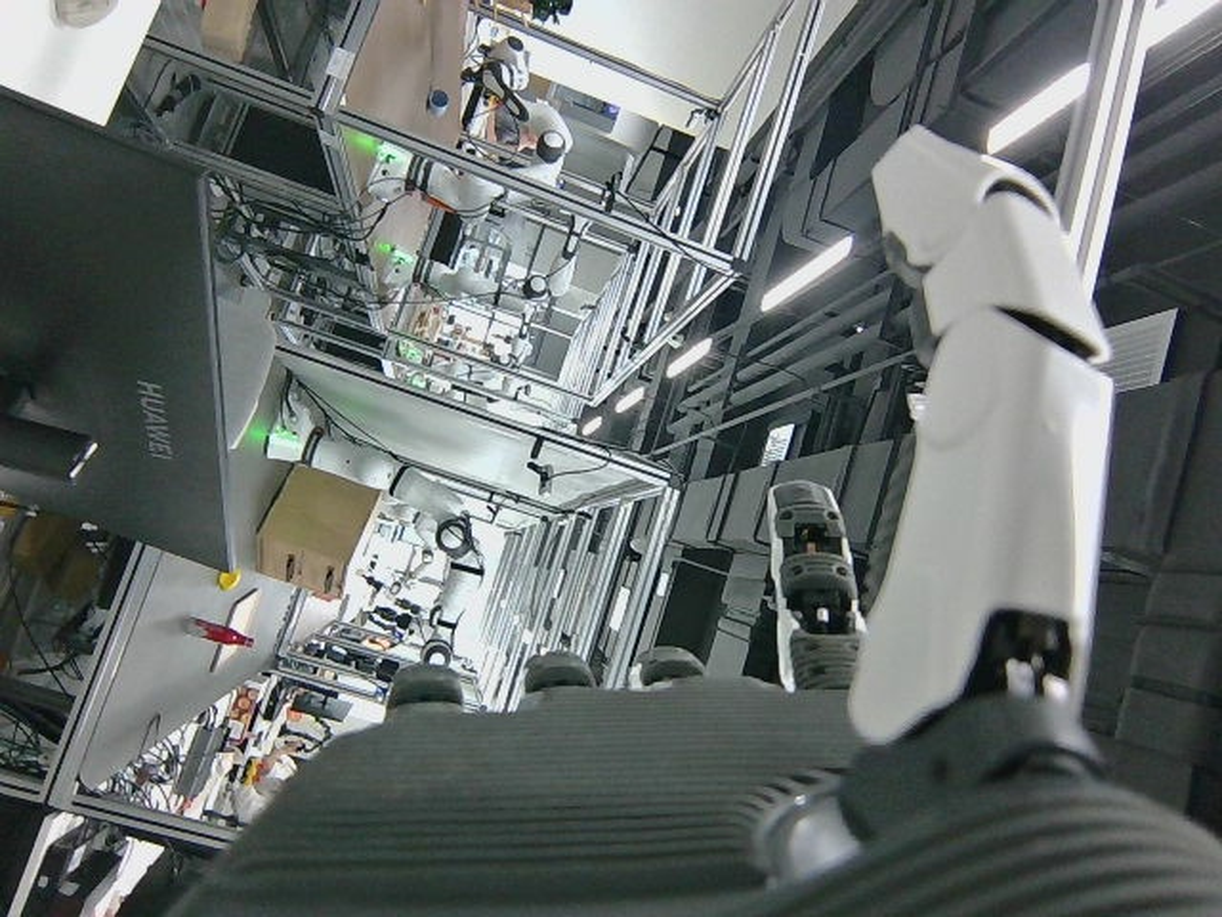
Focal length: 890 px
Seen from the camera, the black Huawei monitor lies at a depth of 26.8 inches.
